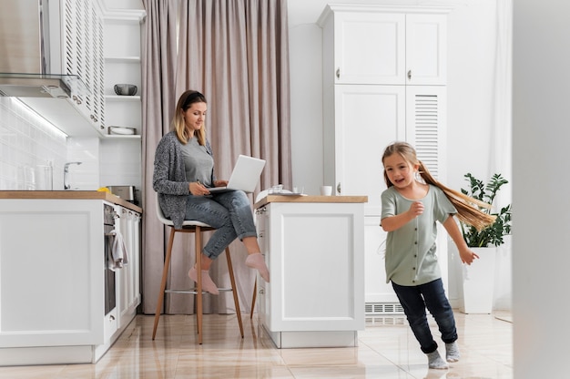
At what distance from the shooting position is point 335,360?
3.16 meters

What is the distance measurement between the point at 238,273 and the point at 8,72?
2.48m

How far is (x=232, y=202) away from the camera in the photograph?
3891 millimetres

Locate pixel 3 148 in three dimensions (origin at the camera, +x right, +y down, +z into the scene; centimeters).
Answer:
(-147, -21, 350)

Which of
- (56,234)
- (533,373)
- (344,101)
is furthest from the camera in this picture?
(344,101)

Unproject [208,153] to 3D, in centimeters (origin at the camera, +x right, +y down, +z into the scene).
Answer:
(-48, -23, 429)

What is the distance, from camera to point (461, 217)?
3.12 m

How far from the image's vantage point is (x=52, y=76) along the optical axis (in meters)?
3.23

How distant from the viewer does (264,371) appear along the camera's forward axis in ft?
9.55

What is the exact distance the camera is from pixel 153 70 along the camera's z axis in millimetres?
5223

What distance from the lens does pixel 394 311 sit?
4.80m

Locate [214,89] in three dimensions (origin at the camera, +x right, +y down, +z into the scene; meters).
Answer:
(-0.56, -0.79, 5.35)

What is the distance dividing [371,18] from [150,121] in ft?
6.08

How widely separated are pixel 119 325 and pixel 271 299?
36.9 inches

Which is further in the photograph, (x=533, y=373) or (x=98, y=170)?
(x=98, y=170)

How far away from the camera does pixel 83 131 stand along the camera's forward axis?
4.91 metres

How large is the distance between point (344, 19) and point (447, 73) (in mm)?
1119

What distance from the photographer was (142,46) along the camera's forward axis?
5277mm

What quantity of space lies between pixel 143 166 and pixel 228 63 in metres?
1.05

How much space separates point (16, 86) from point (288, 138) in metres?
2.49

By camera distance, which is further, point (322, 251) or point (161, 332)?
point (161, 332)

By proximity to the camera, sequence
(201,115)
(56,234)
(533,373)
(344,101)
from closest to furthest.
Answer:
1. (533,373)
2. (56,234)
3. (201,115)
4. (344,101)
